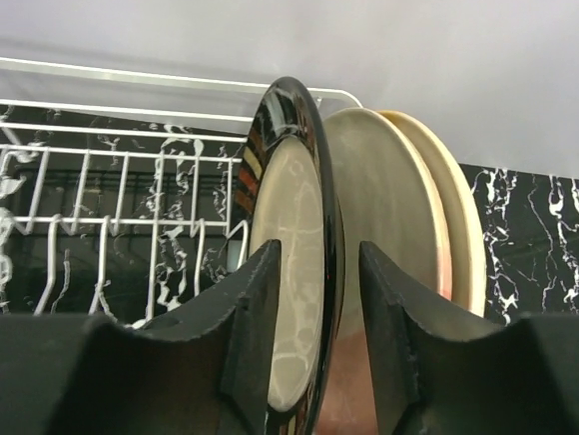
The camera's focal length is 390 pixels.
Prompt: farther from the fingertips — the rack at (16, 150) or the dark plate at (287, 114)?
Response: The rack

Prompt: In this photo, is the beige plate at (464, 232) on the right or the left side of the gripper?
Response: Right

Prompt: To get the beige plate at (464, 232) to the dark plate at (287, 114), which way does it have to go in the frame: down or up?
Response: Up

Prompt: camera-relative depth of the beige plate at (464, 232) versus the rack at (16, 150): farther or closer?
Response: Closer

